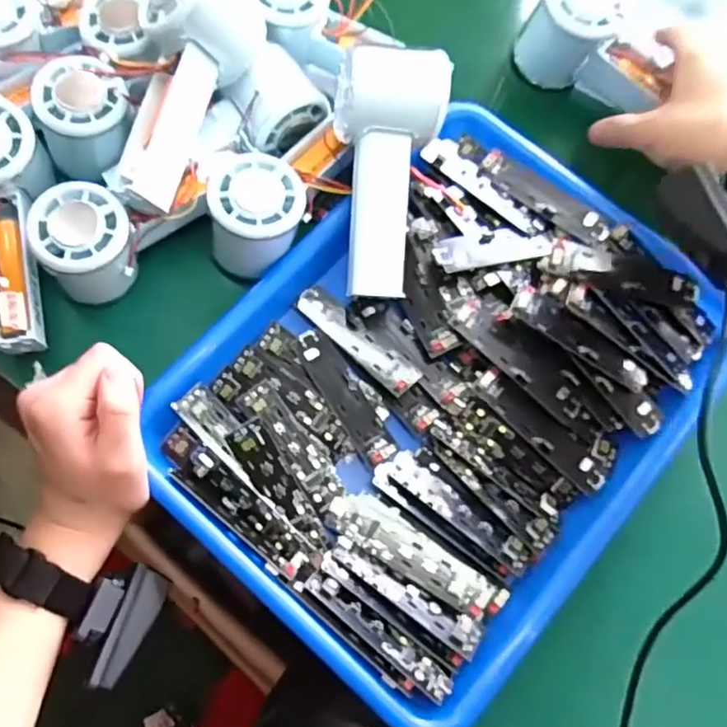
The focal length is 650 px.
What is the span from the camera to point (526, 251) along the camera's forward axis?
44.4cm

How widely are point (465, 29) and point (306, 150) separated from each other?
1.078 m

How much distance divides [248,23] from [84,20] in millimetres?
111

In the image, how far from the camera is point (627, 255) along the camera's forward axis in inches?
17.15

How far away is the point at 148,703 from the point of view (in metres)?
0.952

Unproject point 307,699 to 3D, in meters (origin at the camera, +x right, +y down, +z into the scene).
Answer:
(-0.040, 0.238, 0.454)

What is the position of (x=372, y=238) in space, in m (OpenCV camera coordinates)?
(0.004, -0.076, 0.409)

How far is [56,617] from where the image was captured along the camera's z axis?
33.0 centimetres

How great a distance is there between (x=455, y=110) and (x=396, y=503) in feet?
0.882

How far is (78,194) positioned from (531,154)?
29.4 centimetres

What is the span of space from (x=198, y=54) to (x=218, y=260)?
12.5 centimetres

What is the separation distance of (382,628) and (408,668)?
0.023 metres

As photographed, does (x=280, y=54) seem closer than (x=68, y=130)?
No

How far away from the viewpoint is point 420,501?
1.269 ft

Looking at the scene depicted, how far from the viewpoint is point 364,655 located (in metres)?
0.352

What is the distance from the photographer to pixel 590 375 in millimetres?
410

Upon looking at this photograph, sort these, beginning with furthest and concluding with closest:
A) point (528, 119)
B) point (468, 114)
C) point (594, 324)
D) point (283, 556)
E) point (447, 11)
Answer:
point (447, 11) > point (528, 119) > point (468, 114) > point (594, 324) > point (283, 556)

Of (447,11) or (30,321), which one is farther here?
(447,11)

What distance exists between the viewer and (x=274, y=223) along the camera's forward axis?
1.261ft

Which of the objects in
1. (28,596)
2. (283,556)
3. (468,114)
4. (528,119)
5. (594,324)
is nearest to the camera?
(28,596)

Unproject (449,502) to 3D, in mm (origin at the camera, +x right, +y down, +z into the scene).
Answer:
(49, 82, 392)

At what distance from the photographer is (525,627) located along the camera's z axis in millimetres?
363

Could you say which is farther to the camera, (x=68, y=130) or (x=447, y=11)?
(x=447, y=11)
